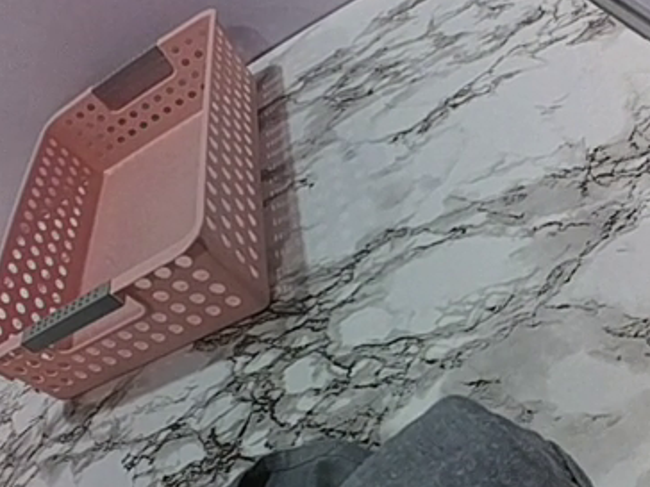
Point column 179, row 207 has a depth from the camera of 0.483 meters.
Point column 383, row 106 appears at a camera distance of 0.437 meters.
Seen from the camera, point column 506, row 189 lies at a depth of 0.334 meters.
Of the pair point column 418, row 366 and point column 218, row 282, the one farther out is point column 218, row 282.
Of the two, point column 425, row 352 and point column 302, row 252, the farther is point column 302, row 252.
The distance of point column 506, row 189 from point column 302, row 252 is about 0.132 meters.
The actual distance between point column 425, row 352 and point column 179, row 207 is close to 0.264 meters.
